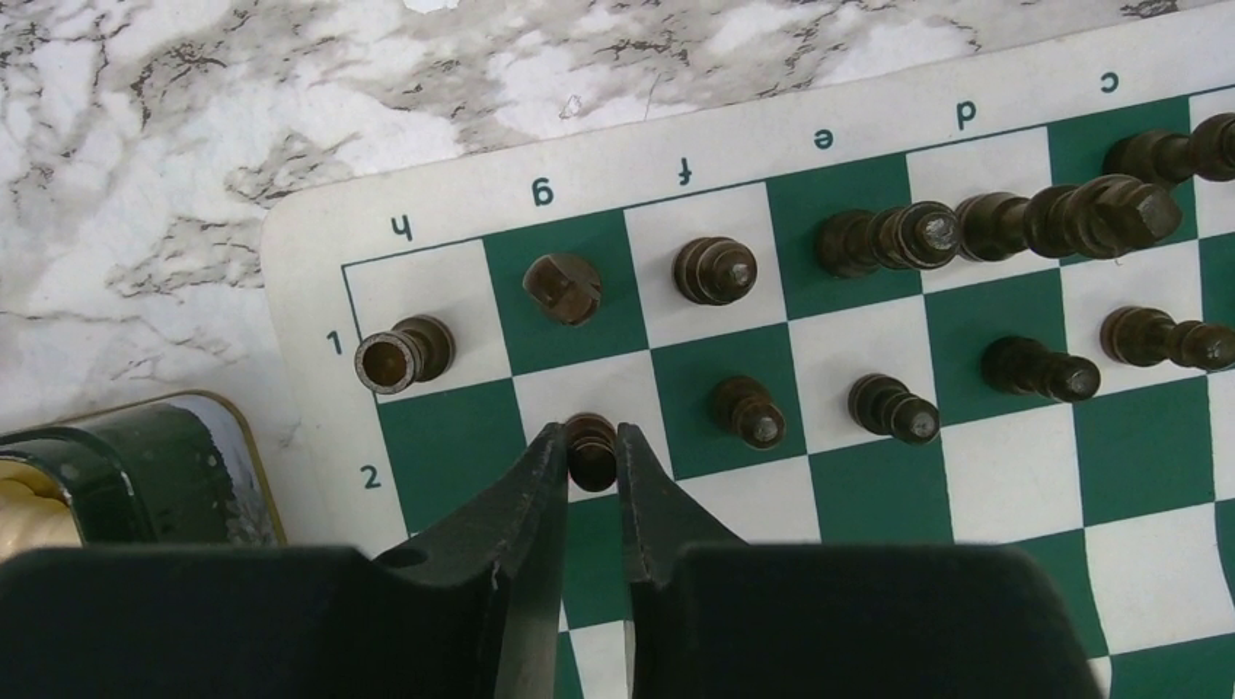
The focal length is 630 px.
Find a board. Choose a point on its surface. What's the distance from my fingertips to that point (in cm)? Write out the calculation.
Where the fingertips would meet: pixel (592, 436), depth ≈ 14.9 cm
Board: pixel (1091, 481), depth ≈ 17.4 cm
Forward = object depth - fingertip depth = 17.4 - 14.9 = 2.5 cm
Right of the fingertips ≈ 13.8 cm
Down from the fingertips ≈ 1.6 cm
Straight-line distance = √(forward² + right² + down²) = √(2.5² + 13.8² + 1.6²) = 14.1 cm
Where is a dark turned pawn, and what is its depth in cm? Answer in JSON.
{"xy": [889, 411], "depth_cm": 15.0}
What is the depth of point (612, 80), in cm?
16.0
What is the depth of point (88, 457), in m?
0.12
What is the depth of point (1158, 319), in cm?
15.7
